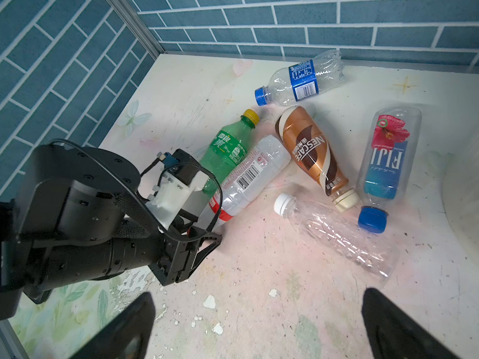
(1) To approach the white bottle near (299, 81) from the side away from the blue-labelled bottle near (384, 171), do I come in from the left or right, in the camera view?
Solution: left
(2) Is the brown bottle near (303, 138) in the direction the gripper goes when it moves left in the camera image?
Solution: no
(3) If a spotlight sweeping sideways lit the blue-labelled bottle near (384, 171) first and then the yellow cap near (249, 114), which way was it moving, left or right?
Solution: left
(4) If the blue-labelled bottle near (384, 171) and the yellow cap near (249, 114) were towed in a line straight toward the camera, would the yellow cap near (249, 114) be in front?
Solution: no
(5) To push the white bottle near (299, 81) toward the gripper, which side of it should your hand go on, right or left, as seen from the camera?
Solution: right
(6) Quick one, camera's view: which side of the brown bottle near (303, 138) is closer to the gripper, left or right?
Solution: left
